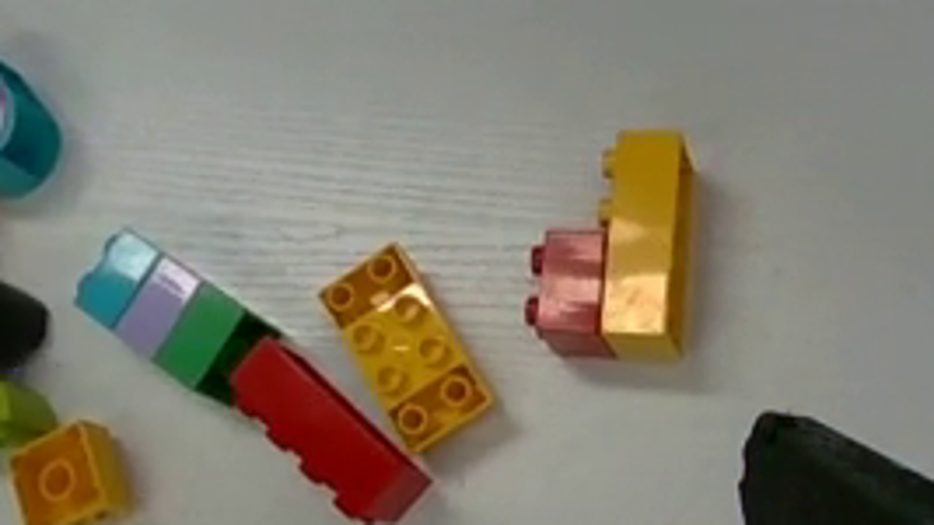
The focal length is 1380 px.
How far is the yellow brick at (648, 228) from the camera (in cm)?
40.7
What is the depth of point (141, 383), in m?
0.481
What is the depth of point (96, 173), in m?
0.515
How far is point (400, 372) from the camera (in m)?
0.425
